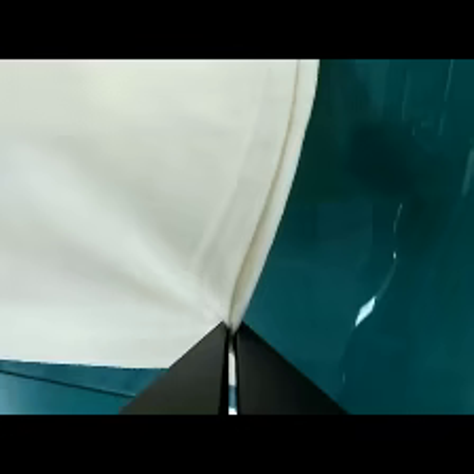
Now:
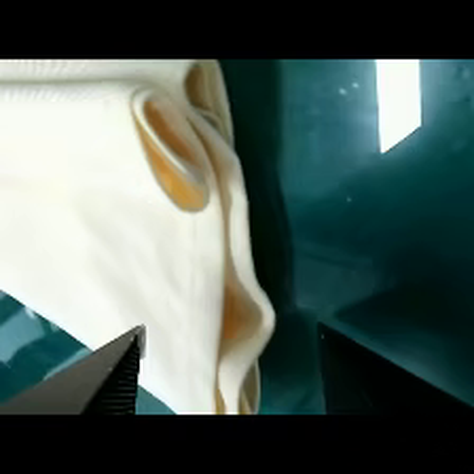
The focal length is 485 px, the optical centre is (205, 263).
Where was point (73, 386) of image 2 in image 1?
on the gripper
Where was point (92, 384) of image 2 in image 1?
on the gripper
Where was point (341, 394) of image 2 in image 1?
on the gripper
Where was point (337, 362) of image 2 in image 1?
on the gripper
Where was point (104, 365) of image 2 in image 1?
on the gripper
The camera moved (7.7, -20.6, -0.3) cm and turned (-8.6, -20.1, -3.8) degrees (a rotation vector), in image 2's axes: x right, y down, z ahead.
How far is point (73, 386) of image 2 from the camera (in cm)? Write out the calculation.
In image 1: it moves with the camera, so can't triangulate
Depth by eye ≈ 11.6 cm
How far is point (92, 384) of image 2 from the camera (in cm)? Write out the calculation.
In image 1: it moves with the camera, so can't triangulate
Depth by eye ≈ 11.8 cm
